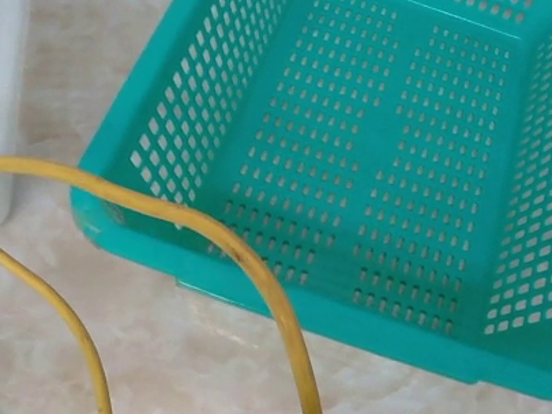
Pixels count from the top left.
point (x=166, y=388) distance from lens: 310 mm.
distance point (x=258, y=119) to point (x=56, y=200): 146 mm.
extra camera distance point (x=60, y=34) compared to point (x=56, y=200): 60 mm.
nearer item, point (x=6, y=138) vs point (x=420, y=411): Point (x=6, y=138).
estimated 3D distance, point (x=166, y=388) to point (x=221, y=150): 157 mm.
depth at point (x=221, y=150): 367 mm.
